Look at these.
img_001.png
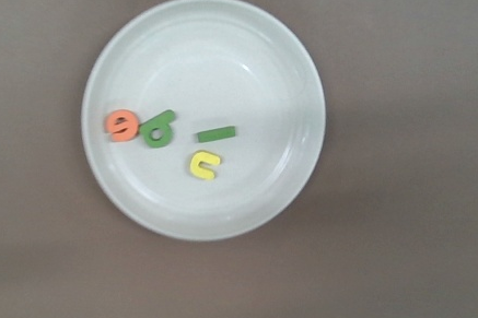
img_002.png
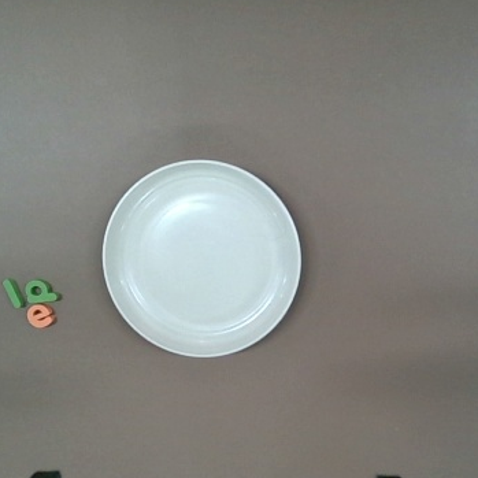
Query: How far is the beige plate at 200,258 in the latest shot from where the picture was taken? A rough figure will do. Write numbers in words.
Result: fifty-five centimetres
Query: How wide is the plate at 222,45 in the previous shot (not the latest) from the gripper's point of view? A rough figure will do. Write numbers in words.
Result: twenty-one centimetres
